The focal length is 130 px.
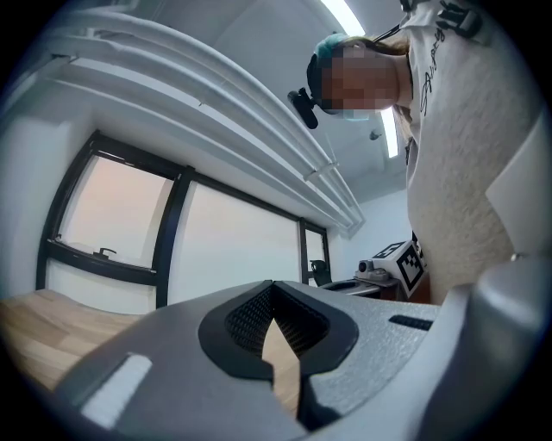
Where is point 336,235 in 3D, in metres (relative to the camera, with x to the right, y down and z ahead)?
(1.323, 0.416, 2.451)

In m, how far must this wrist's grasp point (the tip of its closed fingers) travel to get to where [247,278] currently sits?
1.253

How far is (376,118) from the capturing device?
1645mm

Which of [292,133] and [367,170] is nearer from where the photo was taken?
[292,133]

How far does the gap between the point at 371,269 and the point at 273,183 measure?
1.254m

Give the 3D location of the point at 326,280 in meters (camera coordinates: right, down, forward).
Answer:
(0.672, 0.802, 1.421)

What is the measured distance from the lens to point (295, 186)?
64.82 inches

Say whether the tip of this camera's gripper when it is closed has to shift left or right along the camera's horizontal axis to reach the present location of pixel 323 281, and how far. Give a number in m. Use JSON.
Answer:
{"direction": "right", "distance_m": 0.601}

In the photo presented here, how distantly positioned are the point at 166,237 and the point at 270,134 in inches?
43.56

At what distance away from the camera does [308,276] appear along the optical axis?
5.766 feet

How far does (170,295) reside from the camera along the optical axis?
2.334 ft

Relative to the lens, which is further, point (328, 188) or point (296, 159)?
point (328, 188)

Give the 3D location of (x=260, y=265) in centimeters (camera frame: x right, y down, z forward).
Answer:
(-12.4, 54.9, 134.4)

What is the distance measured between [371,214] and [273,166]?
288.1 centimetres

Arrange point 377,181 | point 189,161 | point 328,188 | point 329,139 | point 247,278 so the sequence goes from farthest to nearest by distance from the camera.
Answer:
point 377,181 → point 329,139 → point 328,188 → point 247,278 → point 189,161

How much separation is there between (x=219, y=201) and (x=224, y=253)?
0.512 metres

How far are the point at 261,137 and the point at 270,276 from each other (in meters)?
1.400

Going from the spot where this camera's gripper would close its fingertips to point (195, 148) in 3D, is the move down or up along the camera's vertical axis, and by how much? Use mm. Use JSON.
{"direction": "up", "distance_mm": 550}

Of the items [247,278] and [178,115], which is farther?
[247,278]

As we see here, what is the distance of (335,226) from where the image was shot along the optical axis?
2.508m

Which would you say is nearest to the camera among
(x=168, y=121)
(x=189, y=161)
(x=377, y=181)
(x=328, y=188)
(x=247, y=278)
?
(x=168, y=121)

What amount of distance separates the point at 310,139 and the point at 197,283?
1.509 meters

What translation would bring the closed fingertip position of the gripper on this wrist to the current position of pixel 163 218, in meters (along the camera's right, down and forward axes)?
(-0.800, -0.029, 0.681)

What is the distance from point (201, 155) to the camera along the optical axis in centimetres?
88.9

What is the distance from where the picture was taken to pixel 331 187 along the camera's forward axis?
1681 mm

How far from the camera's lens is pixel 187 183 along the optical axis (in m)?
0.970

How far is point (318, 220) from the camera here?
86.22 inches
